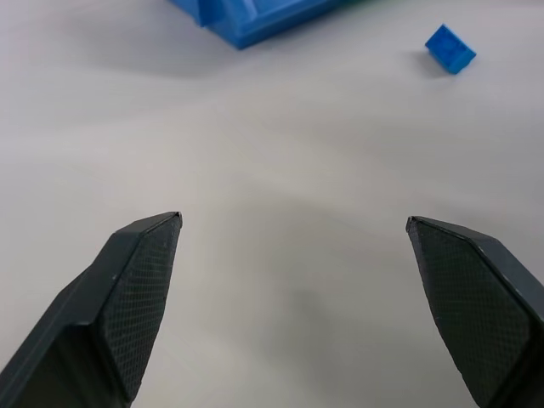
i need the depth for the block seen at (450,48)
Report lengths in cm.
20.9 centimetres or so.

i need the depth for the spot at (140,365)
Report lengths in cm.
7.0 centimetres or so.

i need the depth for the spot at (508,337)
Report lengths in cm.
6.0 centimetres or so.

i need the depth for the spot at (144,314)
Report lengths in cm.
7.2 centimetres or so.

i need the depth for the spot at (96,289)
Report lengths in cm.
6.0 centimetres or so.

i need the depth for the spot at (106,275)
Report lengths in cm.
6.3 centimetres or so.

